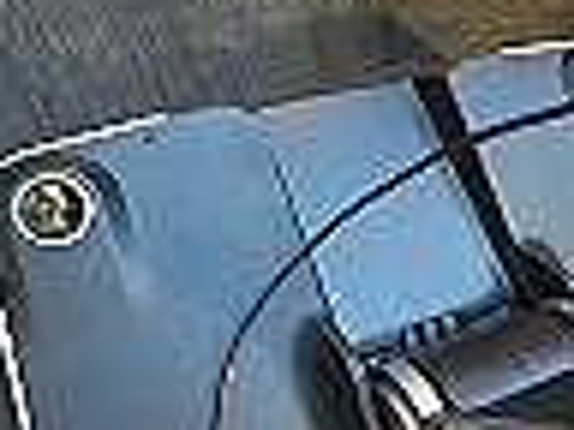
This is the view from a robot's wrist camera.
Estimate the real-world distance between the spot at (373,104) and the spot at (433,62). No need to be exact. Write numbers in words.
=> three hundred fifty-three millimetres
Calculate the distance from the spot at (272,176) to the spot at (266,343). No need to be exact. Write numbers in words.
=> one hundred thirty-five millimetres
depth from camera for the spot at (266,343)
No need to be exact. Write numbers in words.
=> four hundred six millimetres
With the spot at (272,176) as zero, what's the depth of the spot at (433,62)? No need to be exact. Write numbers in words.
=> three hundred fifty-three millimetres
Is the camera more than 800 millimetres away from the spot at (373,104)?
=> no
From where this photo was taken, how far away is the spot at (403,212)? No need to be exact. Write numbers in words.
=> four hundred seventy-two millimetres
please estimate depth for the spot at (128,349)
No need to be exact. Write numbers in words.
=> three hundred eighty-eight millimetres
